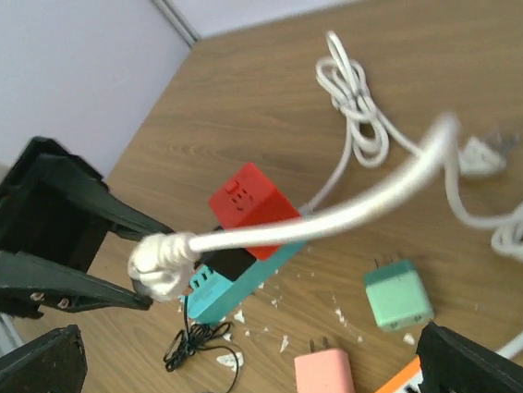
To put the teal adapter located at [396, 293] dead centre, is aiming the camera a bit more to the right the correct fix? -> Yes
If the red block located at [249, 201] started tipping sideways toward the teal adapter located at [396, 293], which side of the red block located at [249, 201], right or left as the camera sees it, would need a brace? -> Right
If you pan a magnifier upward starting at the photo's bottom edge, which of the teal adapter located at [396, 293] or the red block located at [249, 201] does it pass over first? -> The teal adapter
